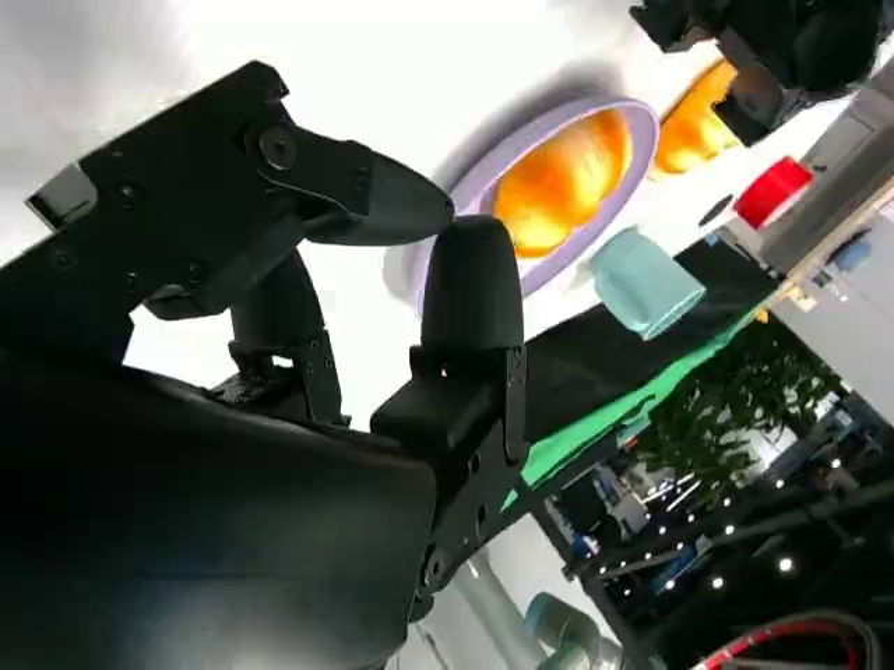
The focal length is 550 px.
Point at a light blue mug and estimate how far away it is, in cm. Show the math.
Pixel: (644, 286)
Opposite edges: (612, 313), (668, 256)
Apparent size = sqrt((668 - 612)^2 + (313 - 256)^2) = 80 px
Real size ≈ 7.9 cm
Depth = focal length * real size / apparent size = 550 * 7.9 / 80 = 54.3 cm
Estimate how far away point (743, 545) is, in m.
4.711
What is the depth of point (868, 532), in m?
4.248
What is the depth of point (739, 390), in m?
3.949
